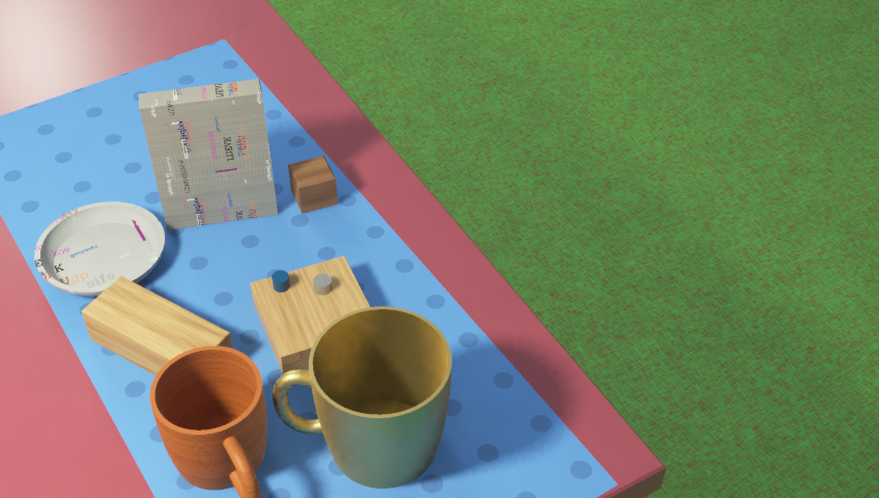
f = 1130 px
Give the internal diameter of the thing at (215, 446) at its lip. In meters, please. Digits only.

0.066

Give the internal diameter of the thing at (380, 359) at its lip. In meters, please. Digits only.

0.088

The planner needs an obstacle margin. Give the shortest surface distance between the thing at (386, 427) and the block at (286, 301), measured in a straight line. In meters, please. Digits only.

0.042

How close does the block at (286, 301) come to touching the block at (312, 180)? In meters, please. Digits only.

0.081

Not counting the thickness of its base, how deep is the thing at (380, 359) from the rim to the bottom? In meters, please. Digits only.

0.090

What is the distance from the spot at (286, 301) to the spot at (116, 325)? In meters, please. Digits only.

0.126

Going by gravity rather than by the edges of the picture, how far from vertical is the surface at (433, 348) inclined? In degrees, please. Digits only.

2

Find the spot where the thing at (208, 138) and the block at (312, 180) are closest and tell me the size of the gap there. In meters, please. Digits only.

0.016

